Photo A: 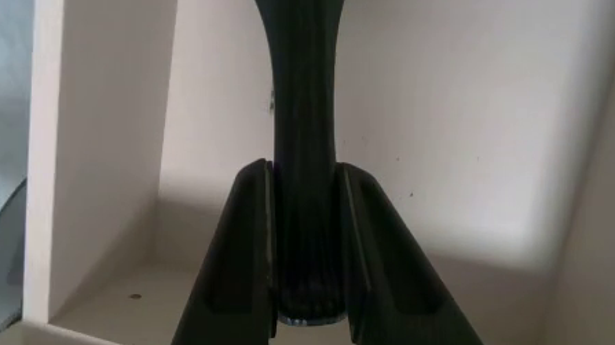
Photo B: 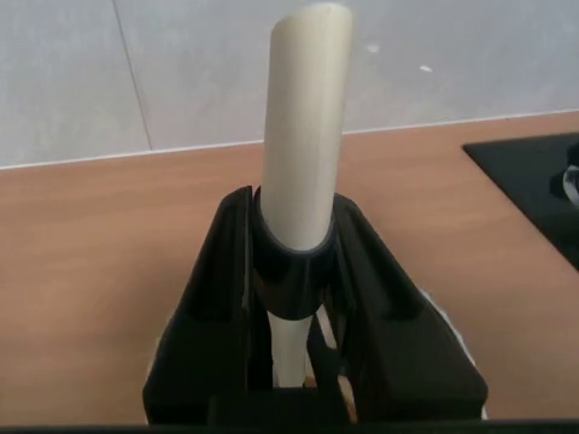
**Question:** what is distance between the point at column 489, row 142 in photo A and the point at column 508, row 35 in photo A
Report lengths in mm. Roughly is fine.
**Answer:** ~81 mm

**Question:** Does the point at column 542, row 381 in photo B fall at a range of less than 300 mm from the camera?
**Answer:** No

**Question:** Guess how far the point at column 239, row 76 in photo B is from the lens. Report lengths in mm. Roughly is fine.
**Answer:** ~588 mm

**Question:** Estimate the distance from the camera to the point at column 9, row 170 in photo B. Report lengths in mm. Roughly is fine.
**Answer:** ~560 mm

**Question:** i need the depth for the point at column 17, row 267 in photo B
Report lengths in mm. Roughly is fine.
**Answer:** ~424 mm

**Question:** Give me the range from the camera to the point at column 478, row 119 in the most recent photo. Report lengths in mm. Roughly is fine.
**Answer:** ~739 mm

